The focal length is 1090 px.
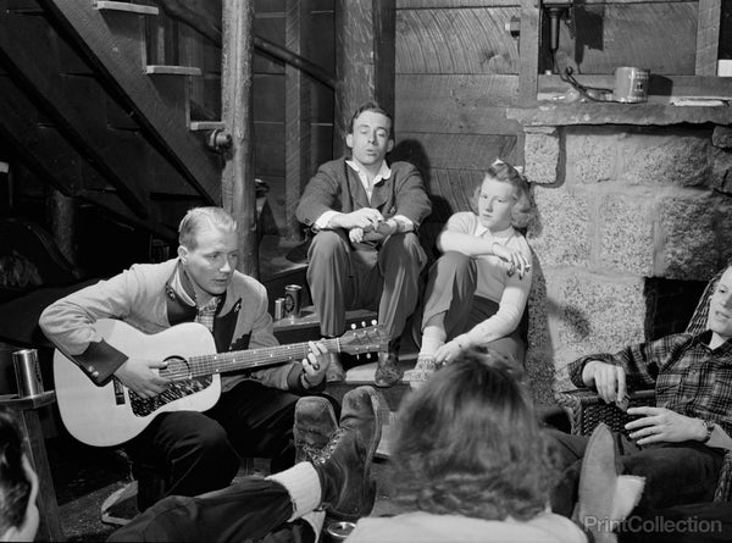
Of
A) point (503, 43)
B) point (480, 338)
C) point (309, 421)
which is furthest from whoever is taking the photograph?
point (503, 43)

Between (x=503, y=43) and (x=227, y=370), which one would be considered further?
(x=503, y=43)

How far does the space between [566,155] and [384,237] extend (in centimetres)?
79

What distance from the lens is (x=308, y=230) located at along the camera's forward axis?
4500 millimetres

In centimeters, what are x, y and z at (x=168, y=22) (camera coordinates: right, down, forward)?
(-99, -125, 547)

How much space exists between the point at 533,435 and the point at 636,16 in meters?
2.84

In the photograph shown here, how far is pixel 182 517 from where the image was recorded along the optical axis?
236 centimetres

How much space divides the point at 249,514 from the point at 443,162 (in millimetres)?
2729

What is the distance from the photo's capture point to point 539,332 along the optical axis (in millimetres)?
4441

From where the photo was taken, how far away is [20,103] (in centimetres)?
498

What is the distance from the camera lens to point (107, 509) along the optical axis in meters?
3.60

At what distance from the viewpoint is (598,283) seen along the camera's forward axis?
14.0 feet

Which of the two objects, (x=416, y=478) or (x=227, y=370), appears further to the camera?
(x=227, y=370)

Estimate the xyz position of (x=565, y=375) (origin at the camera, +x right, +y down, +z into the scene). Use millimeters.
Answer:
(806, 419, 4398)

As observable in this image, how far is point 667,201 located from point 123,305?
2.05m

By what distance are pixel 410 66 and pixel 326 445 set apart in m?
2.39

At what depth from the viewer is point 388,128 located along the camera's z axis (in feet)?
14.9

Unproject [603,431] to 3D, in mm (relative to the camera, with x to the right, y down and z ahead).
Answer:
(566, 381, 2598)

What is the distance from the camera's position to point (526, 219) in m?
4.30

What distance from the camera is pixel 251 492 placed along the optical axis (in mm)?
2561

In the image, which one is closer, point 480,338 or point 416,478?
point 416,478

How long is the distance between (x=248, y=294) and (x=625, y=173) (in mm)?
1580

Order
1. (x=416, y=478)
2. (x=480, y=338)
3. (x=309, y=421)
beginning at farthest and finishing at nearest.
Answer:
(x=480, y=338), (x=309, y=421), (x=416, y=478)
